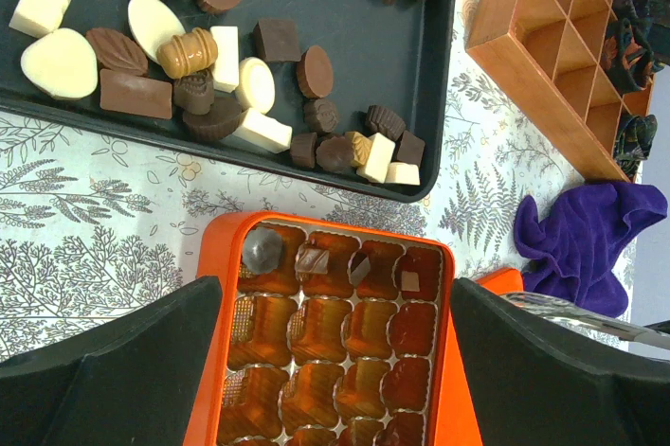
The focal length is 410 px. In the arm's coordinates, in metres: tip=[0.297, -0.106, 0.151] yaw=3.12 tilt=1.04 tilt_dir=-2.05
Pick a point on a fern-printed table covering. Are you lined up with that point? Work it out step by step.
Fern-printed table covering: at (78, 208)
Going straight down, the gripper lands at: (239, 267)
Error right in the picture ≈ -0.071 m
Error up in the picture ≈ 0.031 m
Picture right, in the arm's axes = (cos(yaw), sin(yaw)) = (cos(3.12), sin(3.12)) = (-1.000, 0.022)
Picture up, in the arm's axes = (-sin(yaw), cos(yaw)) = (-0.022, -1.000)
Move = error right × picture right + error up × picture up = -0.071 × (-1.000, 0.022) + 0.031 × (-0.022, -1.000) = (0.070, -0.033) m
Goal = tip + move = (0.297, -0.106) + (0.070, -0.033) = (0.367, -0.139) m
Distance to move = √(0.070² + (-0.033)²) = 0.077 m
Lined up (within 0.02 m)? 0.077 ≥ 0.02, so no
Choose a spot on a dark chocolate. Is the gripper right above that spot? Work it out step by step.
Dark chocolate: at (276, 42)
Going straight down, the gripper lands at: (239, 267)
Error right in the picture ≈ 0.039 m
Error up in the picture ≈ 0.146 m
Picture right, in the arm's axes = (cos(yaw), sin(yaw)) = (cos(3.12), sin(3.12)) = (-1.000, 0.022)
Picture up, in the arm's axes = (-sin(yaw), cos(yaw)) = (-0.022, -1.000)
Move = error right × picture right + error up × picture up = 0.039 × (-1.000, 0.022) + 0.146 × (-0.022, -1.000) = (-0.042, -0.145) m
Goal = tip + move = (0.297, -0.106) + (-0.042, -0.145) = (0.255, -0.251) m
Distance to move = √((-0.042)² + (-0.145)²) = 0.151 m
Lined up (within 0.02 m)? 0.151 ≥ 0.02, so no
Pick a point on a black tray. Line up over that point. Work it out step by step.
Black tray: at (385, 43)
Going straight down, the gripper lands at: (239, 267)
Error right in the picture ≈ 0.151 m
Error up in the picture ≈ 0.183 m
Picture right, in the arm's axes = (cos(yaw), sin(yaw)) = (cos(3.12), sin(3.12)) = (-1.000, 0.022)
Picture up, in the arm's axes = (-sin(yaw), cos(yaw)) = (-0.022, -1.000)
Move = error right × picture right + error up × picture up = 0.151 × (-1.000, 0.022) + 0.183 × (-0.022, -1.000) = (-0.155, -0.180) m
Goal = tip + move = (0.297, -0.106) + (-0.155, -0.180) = (0.142, -0.286) m
Distance to move = √((-0.155)² + (-0.180)²) = 0.238 m
Already lined up (within 0.02 m)? 0.238 ≥ 0.02, so no
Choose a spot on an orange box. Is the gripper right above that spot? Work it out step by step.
Orange box: at (452, 430)
Going straight down, the gripper lands at: (239, 267)
Error right in the picture ≈ 0.248 m
Error up in the picture ≈ -0.180 m
Picture right, in the arm's axes = (cos(yaw), sin(yaw)) = (cos(3.12), sin(3.12)) = (-1.000, 0.022)
Picture up, in the arm's axes = (-sin(yaw), cos(yaw)) = (-0.022, -1.000)
Move = error right × picture right + error up × picture up = 0.248 × (-1.000, 0.022) + (-0.180) × (-0.022, -1.000) = (-0.244, 0.185) m
Goal = tip + move = (0.297, -0.106) + (-0.244, 0.185) = (0.053, 0.079) m
Distance to move = √((-0.244)² + 0.185²) = 0.306 m
Lined up (within 0.02 m)? 0.306 ≥ 0.02, so no
